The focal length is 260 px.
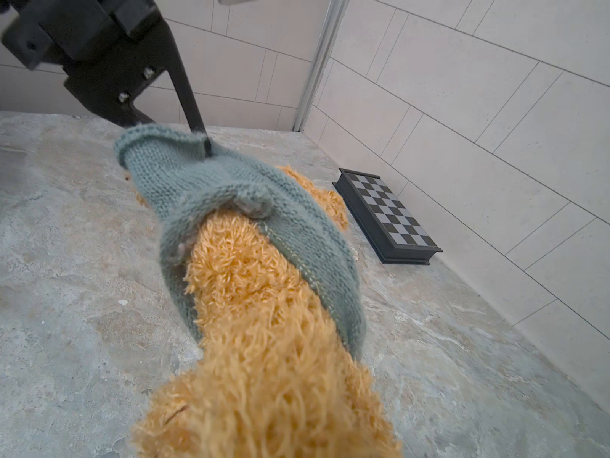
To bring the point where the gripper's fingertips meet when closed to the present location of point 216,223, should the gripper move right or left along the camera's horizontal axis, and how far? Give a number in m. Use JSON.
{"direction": "left", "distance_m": 0.020}

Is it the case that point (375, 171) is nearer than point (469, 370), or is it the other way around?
point (469, 370)

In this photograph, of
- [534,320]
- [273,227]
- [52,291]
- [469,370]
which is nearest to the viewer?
[273,227]

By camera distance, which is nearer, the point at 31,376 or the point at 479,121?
the point at 31,376

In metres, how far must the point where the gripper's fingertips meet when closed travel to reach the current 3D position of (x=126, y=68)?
0.183

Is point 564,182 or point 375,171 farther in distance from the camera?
point 375,171

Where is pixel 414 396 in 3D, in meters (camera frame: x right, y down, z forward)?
(0.131, 0.192, 0.320)

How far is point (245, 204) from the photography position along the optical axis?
90 mm

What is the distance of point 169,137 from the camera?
0.105 metres

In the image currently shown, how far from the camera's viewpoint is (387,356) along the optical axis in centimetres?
34.8

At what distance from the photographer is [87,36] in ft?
0.411

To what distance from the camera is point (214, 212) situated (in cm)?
8.9

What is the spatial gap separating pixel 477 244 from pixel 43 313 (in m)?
0.698

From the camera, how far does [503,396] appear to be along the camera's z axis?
1.252 ft

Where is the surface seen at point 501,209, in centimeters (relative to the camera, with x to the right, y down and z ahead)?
(36.5, -3.2, 54.0)

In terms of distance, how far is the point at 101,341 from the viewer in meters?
0.221

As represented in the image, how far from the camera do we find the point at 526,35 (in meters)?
0.495

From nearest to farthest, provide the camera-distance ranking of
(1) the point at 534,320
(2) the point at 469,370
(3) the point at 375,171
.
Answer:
(2) the point at 469,370
(1) the point at 534,320
(3) the point at 375,171

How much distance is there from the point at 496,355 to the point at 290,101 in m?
0.761

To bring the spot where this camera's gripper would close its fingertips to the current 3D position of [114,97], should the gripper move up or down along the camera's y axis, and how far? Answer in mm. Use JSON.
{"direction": "up", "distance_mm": 132}

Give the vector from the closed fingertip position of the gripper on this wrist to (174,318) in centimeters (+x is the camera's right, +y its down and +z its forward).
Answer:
(-13.4, 3.7, 17.5)

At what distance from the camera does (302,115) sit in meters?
0.854

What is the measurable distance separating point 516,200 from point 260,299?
59.4 centimetres

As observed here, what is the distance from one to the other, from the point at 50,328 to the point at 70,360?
0.128 ft

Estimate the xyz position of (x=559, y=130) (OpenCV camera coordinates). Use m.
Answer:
(0.402, -0.145, 0.479)

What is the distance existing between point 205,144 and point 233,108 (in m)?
0.681

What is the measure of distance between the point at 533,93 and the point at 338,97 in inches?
16.53
